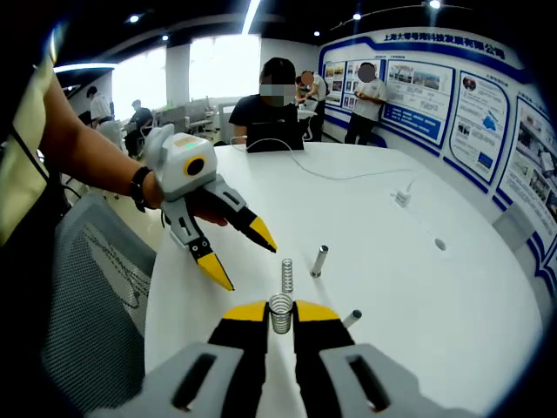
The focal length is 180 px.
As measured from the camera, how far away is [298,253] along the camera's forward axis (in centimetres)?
29.6

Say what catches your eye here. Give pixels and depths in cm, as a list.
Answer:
- loose spring (286, 275): 25.4 cm
- held spring (279, 315): 11.4 cm

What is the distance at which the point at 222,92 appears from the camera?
357.6 centimetres

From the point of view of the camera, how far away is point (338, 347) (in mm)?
56

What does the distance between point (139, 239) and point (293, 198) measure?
335mm

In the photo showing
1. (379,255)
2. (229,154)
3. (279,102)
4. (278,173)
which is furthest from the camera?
(279,102)

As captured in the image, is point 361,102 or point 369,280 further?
point 361,102

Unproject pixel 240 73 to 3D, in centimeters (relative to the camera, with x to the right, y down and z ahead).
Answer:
(-98.4, -343.4, 338.1)

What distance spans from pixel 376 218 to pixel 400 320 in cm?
24.4

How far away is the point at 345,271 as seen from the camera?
27.1 centimetres

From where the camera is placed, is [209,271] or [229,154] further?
[229,154]

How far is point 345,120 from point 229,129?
2.949m

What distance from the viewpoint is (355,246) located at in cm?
31.5

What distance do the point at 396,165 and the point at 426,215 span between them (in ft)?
1.282

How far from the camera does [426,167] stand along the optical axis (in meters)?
0.800

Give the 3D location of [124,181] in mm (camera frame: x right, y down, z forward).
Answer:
(-246, -54, 207)

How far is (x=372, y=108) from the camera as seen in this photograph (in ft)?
6.684

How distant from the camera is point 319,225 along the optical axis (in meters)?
0.355
